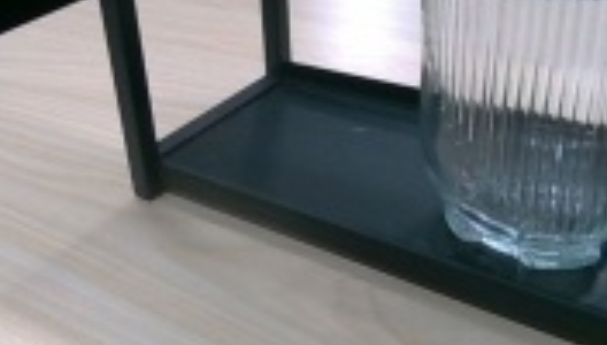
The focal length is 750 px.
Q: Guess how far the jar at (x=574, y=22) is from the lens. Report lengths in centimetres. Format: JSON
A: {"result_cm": 19.3}
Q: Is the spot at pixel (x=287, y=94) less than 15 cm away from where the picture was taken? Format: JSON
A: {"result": false}
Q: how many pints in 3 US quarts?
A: There are 6 US pints in 3 US quarts.
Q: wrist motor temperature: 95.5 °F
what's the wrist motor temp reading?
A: The wrist motor temperature reads 95.5 °F.
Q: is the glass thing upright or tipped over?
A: Upright
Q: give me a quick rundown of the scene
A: A dark metal-framed shelf or tray stands on a pale wood-grain surface. A clear, vertically ribbed glass container sits on its base at the right, partly cut off by the edge of the photo.
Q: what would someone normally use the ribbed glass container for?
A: Holding drinks, flowers or small items
